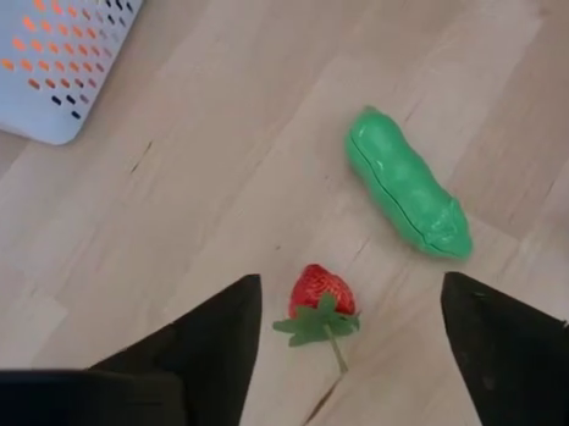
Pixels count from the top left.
**Which way does the strawberry at pixel (322, 319) slide in the picture if it's pulled away from the green pepper at pixel (420, 208), left or right?**
left

**If paint floods the photo upward from the bottom, does the green pepper at pixel (420, 208) stay clear of it longer than the strawberry at pixel (322, 319)?**
yes

**In which direction, leftward or rightward from the camera, would a sideways sweep of the strawberry at pixel (322, 319) bring it into contact with the green pepper at pixel (420, 208)?**
rightward

**Cropping slivers off the image's lower edge, which object is lost sooner, the green pepper at pixel (420, 208) or the strawberry at pixel (322, 319)?**
the strawberry

